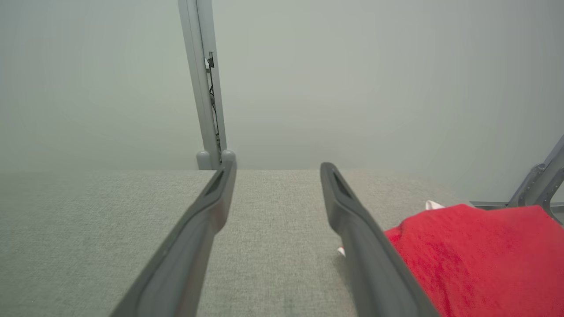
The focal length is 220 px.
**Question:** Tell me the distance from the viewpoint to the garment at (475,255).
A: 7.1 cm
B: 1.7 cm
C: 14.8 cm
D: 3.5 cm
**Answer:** C

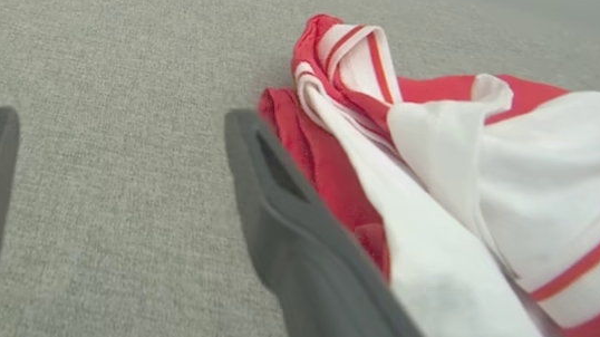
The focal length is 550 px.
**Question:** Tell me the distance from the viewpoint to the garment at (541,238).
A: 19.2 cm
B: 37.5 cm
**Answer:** A

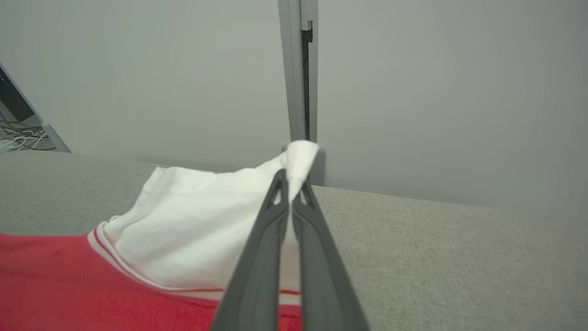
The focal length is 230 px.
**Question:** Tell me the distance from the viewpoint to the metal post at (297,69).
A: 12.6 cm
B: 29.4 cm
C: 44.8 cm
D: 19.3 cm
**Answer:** C

